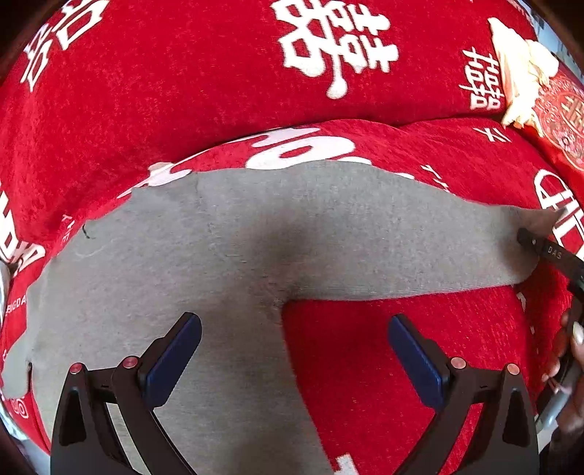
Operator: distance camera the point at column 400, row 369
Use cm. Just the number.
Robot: 12.3
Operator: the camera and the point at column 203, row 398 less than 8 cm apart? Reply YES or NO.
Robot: NO
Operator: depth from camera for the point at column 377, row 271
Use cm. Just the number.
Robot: 15.3
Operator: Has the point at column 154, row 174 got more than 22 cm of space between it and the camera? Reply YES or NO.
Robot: YES
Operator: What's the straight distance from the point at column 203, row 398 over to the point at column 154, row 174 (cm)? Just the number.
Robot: 32.2
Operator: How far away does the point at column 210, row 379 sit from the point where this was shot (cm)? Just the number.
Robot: 12.5
